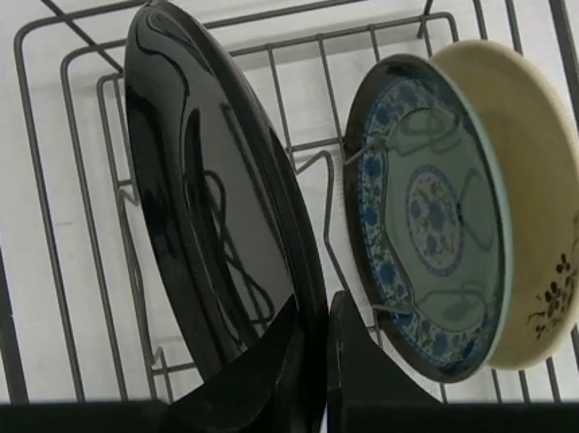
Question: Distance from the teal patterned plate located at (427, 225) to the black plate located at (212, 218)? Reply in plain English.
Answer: About 11.6 cm.

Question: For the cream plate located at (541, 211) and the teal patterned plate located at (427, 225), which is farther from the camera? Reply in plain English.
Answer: The teal patterned plate is further.

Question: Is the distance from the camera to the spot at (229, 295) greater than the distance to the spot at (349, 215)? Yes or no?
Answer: no

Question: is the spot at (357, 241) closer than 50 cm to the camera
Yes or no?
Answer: yes

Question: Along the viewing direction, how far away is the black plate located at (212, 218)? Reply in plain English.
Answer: The black plate located at (212, 218) sits about 18.1 cm away.

